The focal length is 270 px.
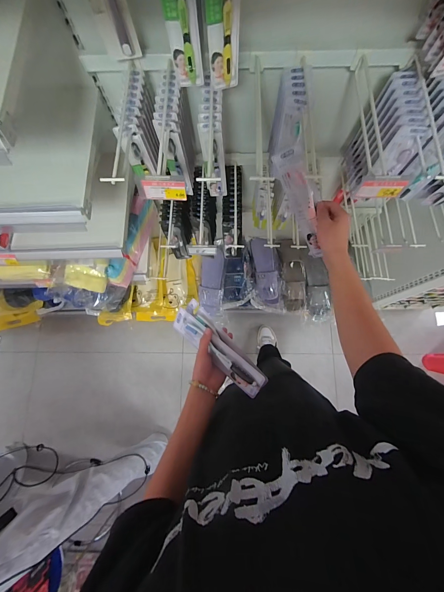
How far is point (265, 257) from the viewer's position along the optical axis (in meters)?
1.318

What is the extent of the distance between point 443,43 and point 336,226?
1.018 ft

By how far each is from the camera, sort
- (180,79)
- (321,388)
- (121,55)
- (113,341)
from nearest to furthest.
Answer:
(180,79), (121,55), (321,388), (113,341)

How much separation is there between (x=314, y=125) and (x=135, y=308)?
40.03 inches

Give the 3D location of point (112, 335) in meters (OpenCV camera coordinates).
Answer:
(-0.599, 0.216, 1.477)

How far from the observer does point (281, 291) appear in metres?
1.335

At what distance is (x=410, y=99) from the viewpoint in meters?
0.500

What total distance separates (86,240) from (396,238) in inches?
34.60

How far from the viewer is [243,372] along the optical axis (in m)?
0.518

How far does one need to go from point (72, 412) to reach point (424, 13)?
1.881 m

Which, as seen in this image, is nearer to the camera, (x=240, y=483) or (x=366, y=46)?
(x=240, y=483)

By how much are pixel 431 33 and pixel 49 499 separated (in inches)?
54.44

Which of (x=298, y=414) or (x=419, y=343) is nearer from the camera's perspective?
(x=298, y=414)

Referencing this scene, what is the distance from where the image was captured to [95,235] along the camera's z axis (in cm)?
76.4

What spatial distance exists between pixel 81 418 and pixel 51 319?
21.89 inches

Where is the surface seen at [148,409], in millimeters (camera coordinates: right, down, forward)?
(-403, 626, 1483)

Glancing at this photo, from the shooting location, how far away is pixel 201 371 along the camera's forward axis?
1.743ft

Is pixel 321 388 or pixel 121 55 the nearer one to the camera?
pixel 121 55

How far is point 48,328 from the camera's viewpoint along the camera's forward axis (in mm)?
1455

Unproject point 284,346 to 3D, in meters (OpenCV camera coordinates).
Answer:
(0.338, 0.275, 1.456)

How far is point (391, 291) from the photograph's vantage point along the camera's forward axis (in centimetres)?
113.4

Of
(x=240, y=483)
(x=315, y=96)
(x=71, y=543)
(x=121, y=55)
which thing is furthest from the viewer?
(x=71, y=543)

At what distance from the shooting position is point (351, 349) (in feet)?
1.427
